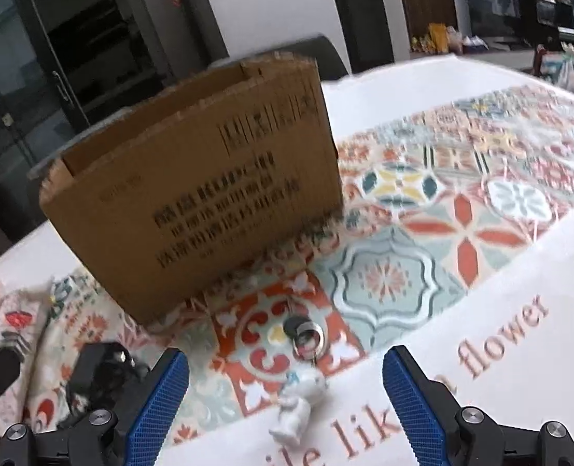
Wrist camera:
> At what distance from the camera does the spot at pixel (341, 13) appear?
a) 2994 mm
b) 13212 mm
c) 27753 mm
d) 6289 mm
a
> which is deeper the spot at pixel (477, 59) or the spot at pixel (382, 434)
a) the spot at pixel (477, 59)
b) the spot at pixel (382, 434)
a
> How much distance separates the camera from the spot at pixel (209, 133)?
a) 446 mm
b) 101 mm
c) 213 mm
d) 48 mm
c
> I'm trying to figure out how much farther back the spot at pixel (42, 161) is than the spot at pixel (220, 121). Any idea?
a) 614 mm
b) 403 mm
b
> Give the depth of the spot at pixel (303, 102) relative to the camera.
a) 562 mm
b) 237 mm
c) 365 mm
b
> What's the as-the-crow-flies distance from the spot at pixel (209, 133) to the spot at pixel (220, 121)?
12 mm
